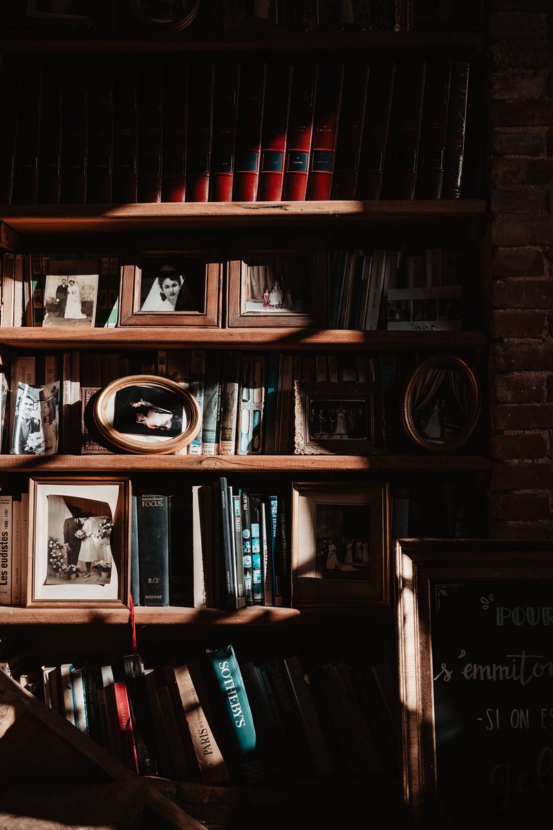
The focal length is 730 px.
The distance from the camera to the red book spine at pixel (175, 132) is 1.5 meters.
Along the camera's viewing axis, the leather binding at pixel (27, 136) is 1.5 meters out.
The estimated depth of the framed photograph at pixel (340, 543) from the camera is 1.5 meters.
The estimated depth of the dark book spine at pixel (199, 130) from the camera is 1.5 meters.
The dark book spine at pixel (199, 130) lies at a distance from the red brick at pixel (518, 324) of about 0.8 meters.
The camera is separated from the red brick at pixel (518, 324) by 1.5 meters.
Looking through the camera, the point at (241, 187) is about 1.5 meters away.
